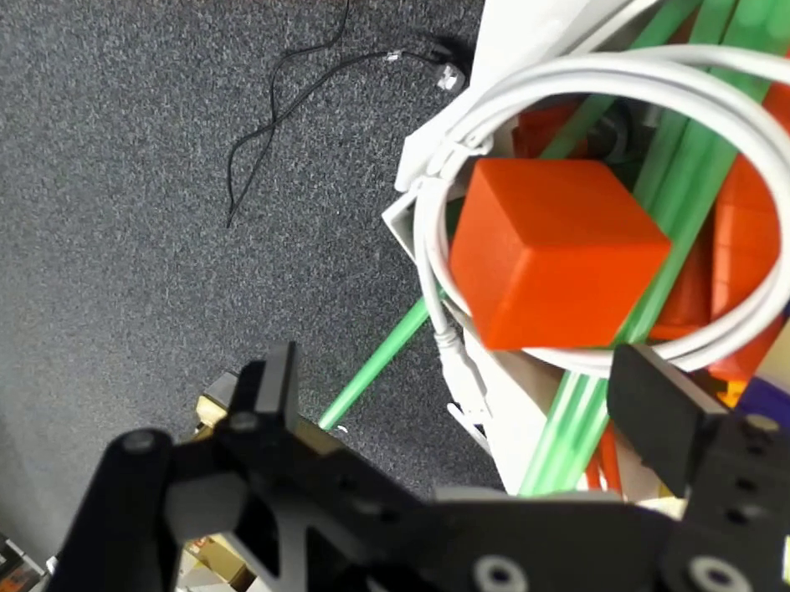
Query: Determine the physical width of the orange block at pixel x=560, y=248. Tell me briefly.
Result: It's about 2.8 inches across.
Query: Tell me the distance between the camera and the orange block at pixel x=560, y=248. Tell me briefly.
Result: I'd estimate 6.8 inches.
